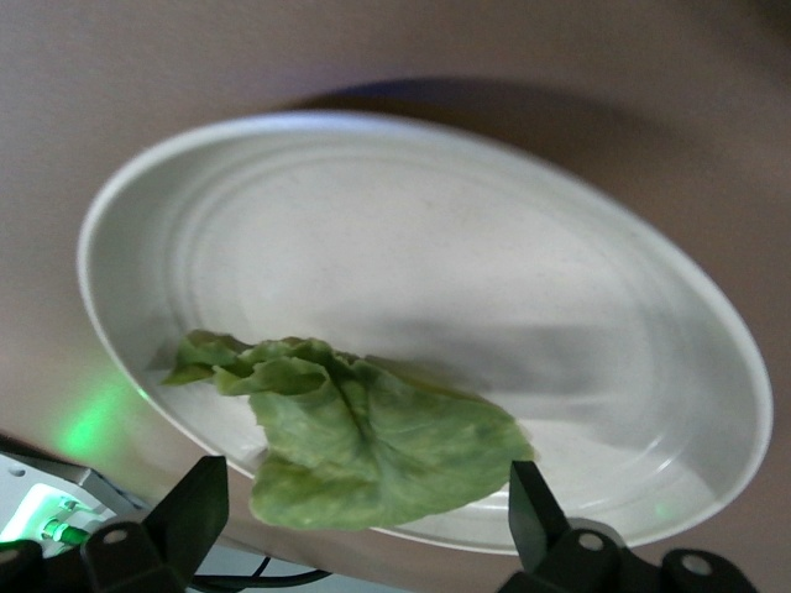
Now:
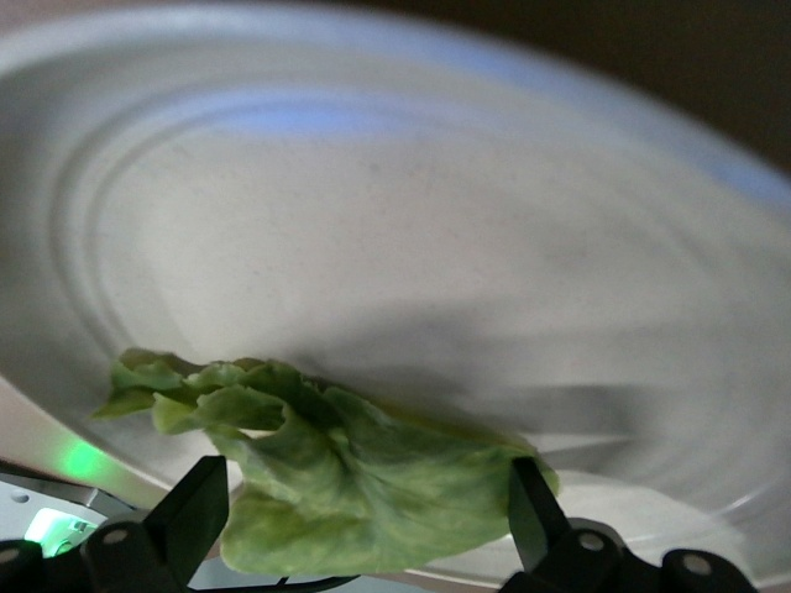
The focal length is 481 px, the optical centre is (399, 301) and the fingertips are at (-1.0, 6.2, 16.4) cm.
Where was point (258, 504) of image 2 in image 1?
[281, 467]
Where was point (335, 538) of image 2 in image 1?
[347, 496]
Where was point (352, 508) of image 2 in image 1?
[364, 471]
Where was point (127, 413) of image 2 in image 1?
[188, 382]
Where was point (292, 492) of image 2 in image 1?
[311, 457]
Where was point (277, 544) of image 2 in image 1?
[298, 499]
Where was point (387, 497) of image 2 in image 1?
[395, 462]
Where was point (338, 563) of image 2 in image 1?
[348, 517]
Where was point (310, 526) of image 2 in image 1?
[326, 486]
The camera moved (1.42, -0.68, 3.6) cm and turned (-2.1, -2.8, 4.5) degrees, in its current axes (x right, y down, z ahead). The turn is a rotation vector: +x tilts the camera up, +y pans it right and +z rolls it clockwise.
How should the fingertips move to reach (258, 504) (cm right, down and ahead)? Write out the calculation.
In image 1: (281, 467)
Lens distortion: small
Without the rotation = (281, 467) rotated by (2.1, 2.8, -4.5) degrees = (319, 454)
Disparity in x = 319 - 258 = 61 px
Pixels from centre = 319 - 399 = -80 px
Depth = (focal length * move right - pixels from centre * move ahead) / disparity = (481 * 1.42 - (-80) * 3.6) / 61 = (683.02 - (-288)) / 61 = 971.02 / 61 = 15.9 cm
Right of the camera = (x - centre x) * depth / focal length = (258 - 399) * 15.9 / 481 = -4.7 cm
Down from the camera = (y - centre y) * depth / focal length = (504 - 301) * 15.9 / 481 = 6.7 cm
Offset = (right, down, depth) - fingertips = (-4.7, 6.7, 15.9) - (-1.0, 6.2, 16.4) = (-3.7, 0.5, -0.5) cm
Between the fingers? maybe
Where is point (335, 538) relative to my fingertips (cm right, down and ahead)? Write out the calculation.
In image 1: (347, 496)
Lens distortion: small
Without the rotation = (347, 496) rotated by (2.1, 2.8, -4.5) degrees = (386, 478)
Disparity in y = 478 - 538 = -60 px
Pixels from centre = 478 - 301 = 177 px
Depth = (focal length * move down - pixels from centre * move ahead) / disparity = (481 * (-0.68) - 177 * 3.6) / (-60) = (-327.08 - 637.2) / (-60) = -964.28 / (-60) = 16.1 cm
Right of the camera = (x - centre x) * depth / focal length = (335 - 399) * 16.1 / 481 = -2.1 cm
Down from the camera = (y - centre y) * depth / focal length = (538 - 301) * 16.1 / 481 = 7.9 cm
Offset = (right, down, depth) - fingertips = (-2.1, 7.9, 16.1) - (-1.0, 6.2, 16.4) = (-1.1, 1.7, -0.3) cm
Between the fingers? maybe
